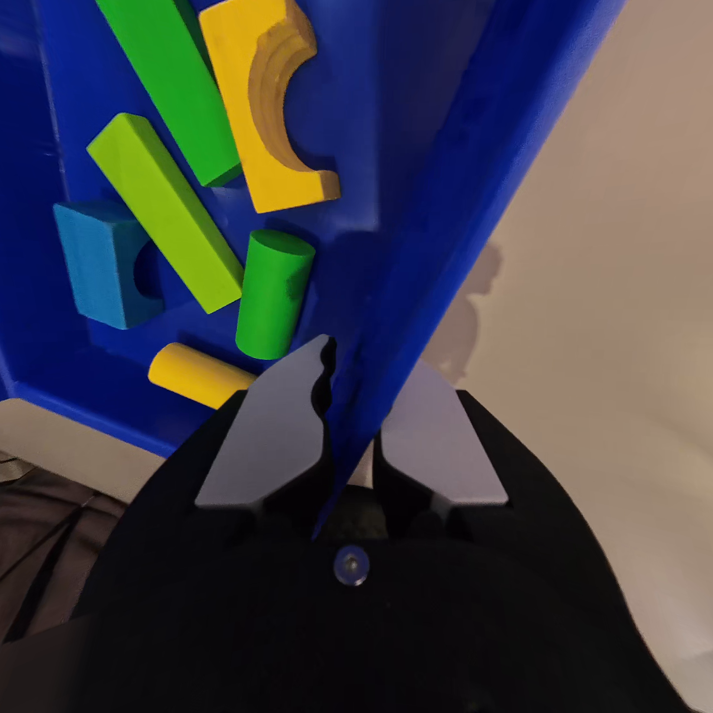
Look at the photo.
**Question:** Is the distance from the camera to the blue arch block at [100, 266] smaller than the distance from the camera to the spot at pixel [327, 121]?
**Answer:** No.

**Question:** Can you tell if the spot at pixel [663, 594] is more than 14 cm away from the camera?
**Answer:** Yes.

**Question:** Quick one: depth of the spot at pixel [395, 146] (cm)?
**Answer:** 12.8 cm.

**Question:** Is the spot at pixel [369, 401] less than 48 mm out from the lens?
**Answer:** No.

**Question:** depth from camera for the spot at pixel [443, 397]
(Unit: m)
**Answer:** 0.093 m.

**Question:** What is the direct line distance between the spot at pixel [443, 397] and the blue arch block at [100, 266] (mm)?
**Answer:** 186 mm.

